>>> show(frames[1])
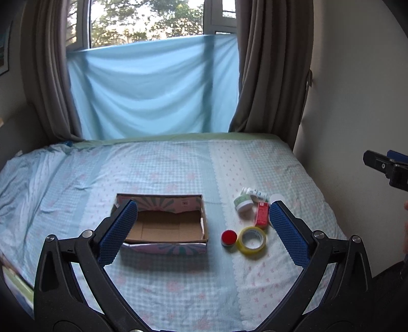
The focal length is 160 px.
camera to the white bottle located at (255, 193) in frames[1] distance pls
Roughly 581 millimetres
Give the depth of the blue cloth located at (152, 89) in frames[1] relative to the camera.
Roughly 962 millimetres
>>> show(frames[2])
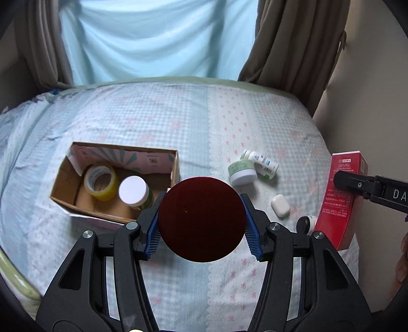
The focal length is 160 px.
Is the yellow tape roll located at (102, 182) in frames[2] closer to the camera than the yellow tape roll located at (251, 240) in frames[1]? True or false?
True
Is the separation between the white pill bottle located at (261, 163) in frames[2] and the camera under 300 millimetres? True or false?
False
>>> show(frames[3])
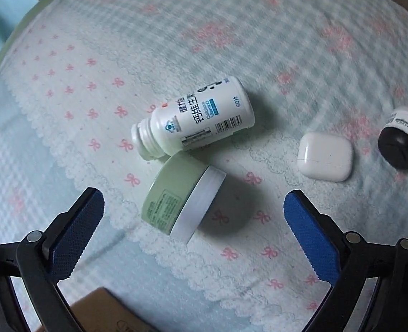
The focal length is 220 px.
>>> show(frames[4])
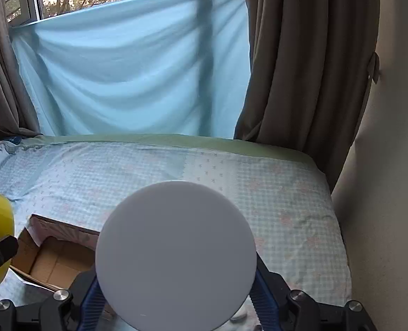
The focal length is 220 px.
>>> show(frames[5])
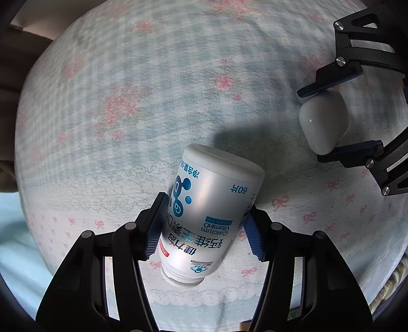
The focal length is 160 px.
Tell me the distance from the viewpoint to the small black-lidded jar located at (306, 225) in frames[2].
Roughly 291 millimetres
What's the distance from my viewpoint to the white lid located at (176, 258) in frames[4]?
Roughly 77 millimetres
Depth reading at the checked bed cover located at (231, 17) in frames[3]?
Roughly 210 millimetres
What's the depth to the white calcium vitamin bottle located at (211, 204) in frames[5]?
Roughly 71 millimetres
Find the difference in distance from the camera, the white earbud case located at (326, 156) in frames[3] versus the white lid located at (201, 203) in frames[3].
Roughly 27 millimetres
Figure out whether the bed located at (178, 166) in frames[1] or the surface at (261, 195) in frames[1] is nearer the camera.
The surface at (261, 195) in frames[1]
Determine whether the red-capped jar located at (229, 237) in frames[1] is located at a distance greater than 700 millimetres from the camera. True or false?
False
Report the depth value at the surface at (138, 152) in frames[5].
Roughly 119 millimetres
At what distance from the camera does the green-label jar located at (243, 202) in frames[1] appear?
Roughly 533 millimetres
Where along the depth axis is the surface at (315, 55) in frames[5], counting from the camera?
Roughly 98 millimetres
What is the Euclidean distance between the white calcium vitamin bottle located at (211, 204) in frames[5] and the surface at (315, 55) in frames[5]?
Roughly 161 millimetres
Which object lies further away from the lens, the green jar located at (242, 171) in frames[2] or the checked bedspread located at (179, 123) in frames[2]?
The checked bedspread
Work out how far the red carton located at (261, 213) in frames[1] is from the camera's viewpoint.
Roughly 511 millimetres
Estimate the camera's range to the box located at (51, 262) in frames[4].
Roughly 437 millimetres
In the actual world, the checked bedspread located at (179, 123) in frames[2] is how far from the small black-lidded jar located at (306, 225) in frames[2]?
Roughly 481 millimetres
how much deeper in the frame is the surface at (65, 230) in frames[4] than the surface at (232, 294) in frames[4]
Roughly 378 millimetres
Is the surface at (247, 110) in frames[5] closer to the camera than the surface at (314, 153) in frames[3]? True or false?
True
